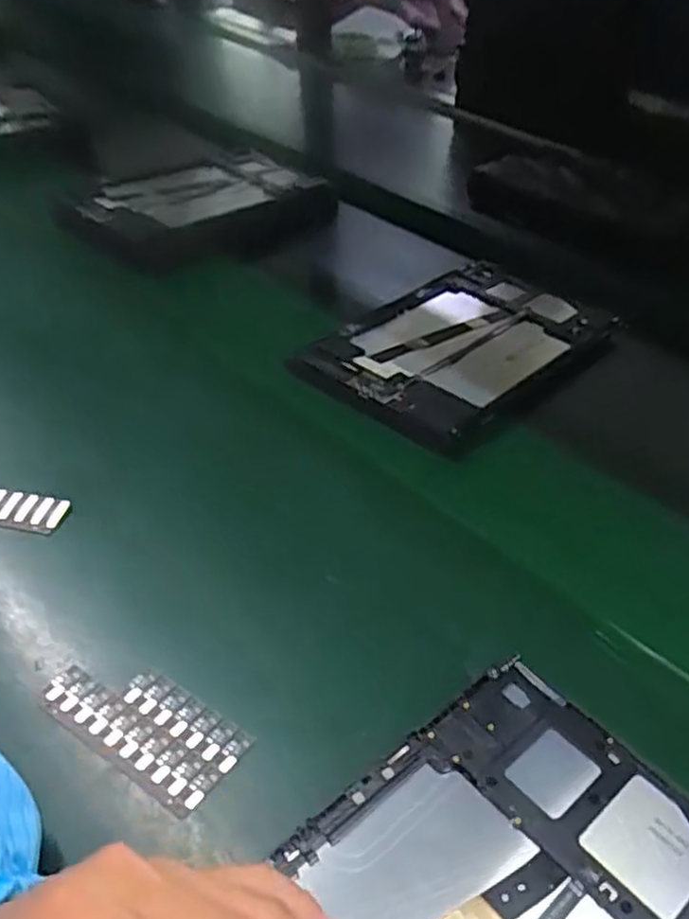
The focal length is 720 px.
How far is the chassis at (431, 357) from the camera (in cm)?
56.2
